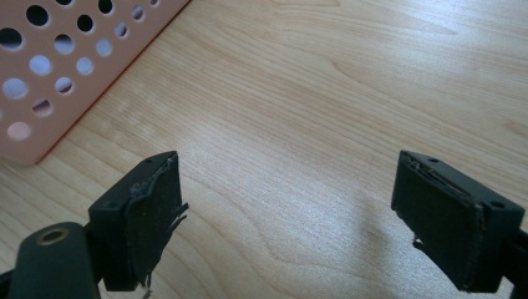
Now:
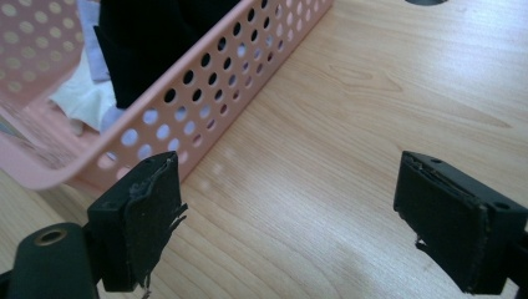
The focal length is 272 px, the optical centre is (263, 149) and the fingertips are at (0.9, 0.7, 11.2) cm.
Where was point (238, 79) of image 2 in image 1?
out of view
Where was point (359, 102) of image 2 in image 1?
[290, 20]
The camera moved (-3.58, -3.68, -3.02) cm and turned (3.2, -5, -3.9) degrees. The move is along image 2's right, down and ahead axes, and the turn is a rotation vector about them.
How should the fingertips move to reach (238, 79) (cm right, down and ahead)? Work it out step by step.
Same point in image 1: out of view, so can't triangulate
Depth ~ 19.4 cm
Right of the camera = (x - centre x) * depth / focal length = (238 - 263) * 19.4 / 272 = -1.8 cm
Down from the camera = (y - centre y) * depth / focal length = (79 - 149) * 19.4 / 272 = -5.0 cm
Offset = (right, down, depth) - fingertips = (-1.8, -5.0, 19.4) - (0.9, 0.7, 11.2) = (-2.7, -5.7, 8.2) cm
Is that point where the fingertips would close? no
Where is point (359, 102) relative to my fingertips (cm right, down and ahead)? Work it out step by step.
Same point in image 1: (290, 20)
Lens distortion: small
Corrected for the turn = (290, 20) rotated by (-3.2, 5, 3.9) degrees = (321, 39)
Shift in y = 39 - 102 = -63 px
Pixels from centre = 39 - 149 = -110 px
Depth = (focal length * move down - pixels from centre * move ahead) / shift = (272 * (-3.68) - (-110) * (-3.02)) / (-63) = (-1000.96 - 332.2) / (-63) = -1333.16 / (-63) = 21.2 cm
Right of the camera = (x - centre x) * depth / focal length = (359 - 263) * 21.2 / 272 = 7.5 cm
Down from the camera = (y - centre y) * depth / focal length = (102 - 149) * 21.2 / 272 = -3.7 cm
Offset = (right, down, depth) - fingertips = (7.5, -3.7, 21.2) - (0.9, 0.7, 11.2) = (6.6, -4.4, 10.0) cm
Is that point where the fingertips would close? no
